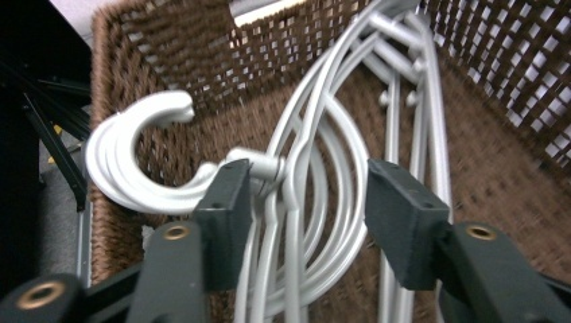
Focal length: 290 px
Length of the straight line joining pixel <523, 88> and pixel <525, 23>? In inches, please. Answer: 1.7 inches
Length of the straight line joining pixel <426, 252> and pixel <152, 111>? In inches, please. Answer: 5.5 inches
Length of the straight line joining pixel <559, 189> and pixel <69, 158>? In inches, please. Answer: 47.8 inches
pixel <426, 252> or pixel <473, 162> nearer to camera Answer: Pixel <426, 252>
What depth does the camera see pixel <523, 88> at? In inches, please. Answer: 7.9 inches
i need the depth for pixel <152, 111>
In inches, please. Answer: 6.0 inches
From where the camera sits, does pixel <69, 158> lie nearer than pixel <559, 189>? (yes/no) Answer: No
